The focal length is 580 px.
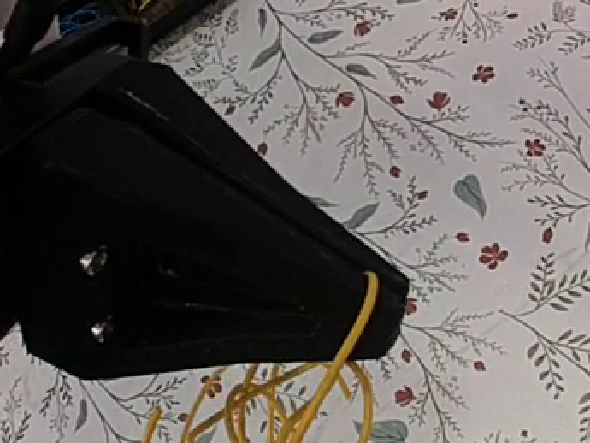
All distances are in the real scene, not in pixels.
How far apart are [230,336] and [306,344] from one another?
0.66 inches

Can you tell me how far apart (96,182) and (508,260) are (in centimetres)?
29.4

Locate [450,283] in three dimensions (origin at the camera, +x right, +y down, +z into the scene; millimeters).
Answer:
(96, 38, 349)

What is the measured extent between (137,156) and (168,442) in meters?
0.314

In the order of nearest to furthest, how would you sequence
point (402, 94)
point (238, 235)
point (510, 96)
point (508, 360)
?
point (238, 235) → point (508, 360) → point (510, 96) → point (402, 94)

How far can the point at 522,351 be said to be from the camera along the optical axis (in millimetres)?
315

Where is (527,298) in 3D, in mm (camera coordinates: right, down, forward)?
(138, 47, 326)

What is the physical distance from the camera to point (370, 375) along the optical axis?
34.2 cm

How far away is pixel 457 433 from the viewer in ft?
1.012

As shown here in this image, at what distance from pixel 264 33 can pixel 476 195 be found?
0.258 meters

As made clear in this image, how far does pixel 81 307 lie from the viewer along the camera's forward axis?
0.118 meters

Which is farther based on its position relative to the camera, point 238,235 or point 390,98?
point 390,98

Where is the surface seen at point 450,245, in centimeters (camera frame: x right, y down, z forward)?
(9.8, 1.6, 36.0)

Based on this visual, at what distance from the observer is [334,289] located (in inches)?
4.45

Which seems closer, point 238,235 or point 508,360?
point 238,235

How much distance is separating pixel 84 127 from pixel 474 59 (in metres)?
0.368

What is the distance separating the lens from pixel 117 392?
15.89 inches

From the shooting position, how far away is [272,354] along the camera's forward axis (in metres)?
0.126

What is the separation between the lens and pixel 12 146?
98 mm

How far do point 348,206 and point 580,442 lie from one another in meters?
0.216

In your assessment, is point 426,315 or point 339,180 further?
point 339,180

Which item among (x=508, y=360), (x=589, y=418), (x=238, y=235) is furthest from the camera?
(x=508, y=360)

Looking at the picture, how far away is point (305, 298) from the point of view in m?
0.114
